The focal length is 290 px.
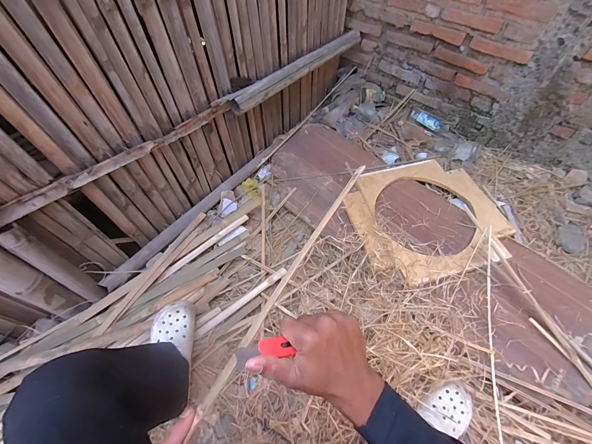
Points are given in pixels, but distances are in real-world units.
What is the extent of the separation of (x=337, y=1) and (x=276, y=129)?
518 millimetres

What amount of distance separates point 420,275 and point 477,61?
850mm

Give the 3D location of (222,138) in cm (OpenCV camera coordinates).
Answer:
(-25.4, -28.7, 97.9)

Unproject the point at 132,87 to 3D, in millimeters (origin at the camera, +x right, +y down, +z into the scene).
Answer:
(-390, -319, 678)

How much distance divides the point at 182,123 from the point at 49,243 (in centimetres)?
44.5

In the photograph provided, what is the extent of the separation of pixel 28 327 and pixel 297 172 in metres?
0.930

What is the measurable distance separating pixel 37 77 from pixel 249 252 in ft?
2.092

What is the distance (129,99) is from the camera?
2.261 ft

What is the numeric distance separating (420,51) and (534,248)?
0.864 m

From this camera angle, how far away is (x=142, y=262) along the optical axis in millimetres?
872

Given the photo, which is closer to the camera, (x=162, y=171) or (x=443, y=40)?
(x=162, y=171)

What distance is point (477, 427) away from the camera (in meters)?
0.673

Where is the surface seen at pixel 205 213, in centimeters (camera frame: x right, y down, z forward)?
(-31.8, -2.9, 100.0)

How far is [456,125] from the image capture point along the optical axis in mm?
1233

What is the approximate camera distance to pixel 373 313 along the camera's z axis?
775 millimetres

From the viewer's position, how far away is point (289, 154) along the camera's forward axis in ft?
3.797

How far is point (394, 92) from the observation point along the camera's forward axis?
1.336 metres

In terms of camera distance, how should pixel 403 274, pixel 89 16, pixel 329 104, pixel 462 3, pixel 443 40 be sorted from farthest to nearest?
pixel 329 104 > pixel 443 40 > pixel 462 3 > pixel 403 274 > pixel 89 16

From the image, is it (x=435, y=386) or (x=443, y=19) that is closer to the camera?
(x=435, y=386)

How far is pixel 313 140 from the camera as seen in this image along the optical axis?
1192 mm

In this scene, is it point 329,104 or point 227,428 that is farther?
point 329,104

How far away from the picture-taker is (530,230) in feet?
3.087

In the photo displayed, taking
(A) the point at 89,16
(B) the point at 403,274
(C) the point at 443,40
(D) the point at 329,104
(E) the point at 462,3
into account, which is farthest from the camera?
(D) the point at 329,104
